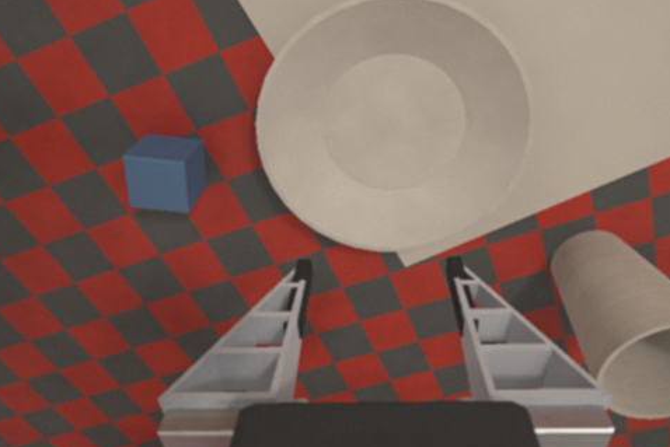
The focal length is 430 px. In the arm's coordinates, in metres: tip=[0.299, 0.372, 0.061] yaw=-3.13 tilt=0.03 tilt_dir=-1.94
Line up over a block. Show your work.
Block: at (166, 173)
Where the gripper would land: (373, 134)
Error right in the picture: about -0.114 m
Error up in the picture: about -0.008 m
Picture right, in the arm's axes = (cos(yaw), sin(yaw)) = (cos(-3.13), sin(-3.13)) = (-1.000, -0.012)
Picture up, in the arm's axes = (-sin(yaw), cos(yaw)) = (0.012, -1.000)
Move = error right * picture right + error up * picture up = -0.114 * (-1.000, -0.012) + (-0.008) * (0.012, -1.000) = (0.114, 0.009) m
Goal = tip + move = (0.299, 0.372) + (0.114, 0.009) = (0.413, 0.381) m
Distance to move = sqrt(0.114^2 + 0.009^2) = 0.114 m
Lined up before the move (within 0.02 m)? 0.114 >= 0.02, so no
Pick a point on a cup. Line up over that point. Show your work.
Cup: at (635, 308)
Where the gripper would land: (373, 134)
Error right in the picture: about 0.133 m
Error up in the picture: about -0.071 m
Picture right, in the arm's axes = (cos(yaw), sin(yaw)) = (cos(-3.13), sin(-3.13)) = (-1.000, -0.012)
Picture up, in the arm's axes = (-sin(yaw), cos(yaw)) = (0.012, -1.000)
Move = error right * picture right + error up * picture up = 0.133 * (-1.000, -0.012) + (-0.071) * (0.012, -1.000) = (-0.134, 0.069) m
Goal = tip + move = (0.299, 0.372) + (-0.134, 0.069) = (0.165, 0.441) m
Distance to move = sqrt((-0.134)^2 + 0.069^2) = 0.151 m
Lined up before the move (within 0.02 m)? 0.151 >= 0.02, so no
